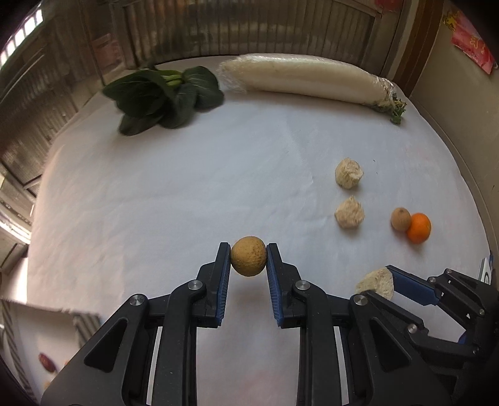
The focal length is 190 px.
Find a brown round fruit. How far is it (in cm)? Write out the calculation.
Location: (248, 253)
Endpoints: (248, 236), (248, 276)
Size in pixels = 276 - 236 = 40 px
Actual size ≈ 2.4 cm
Distance from the camera = focal length · actual size / size in pixels = 190 · 2.4 / 40 = 11.4 cm
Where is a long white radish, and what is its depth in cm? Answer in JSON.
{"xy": [307, 75], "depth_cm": 22.2}
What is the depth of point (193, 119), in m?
0.228
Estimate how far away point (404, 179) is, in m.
0.194
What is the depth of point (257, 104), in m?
0.245
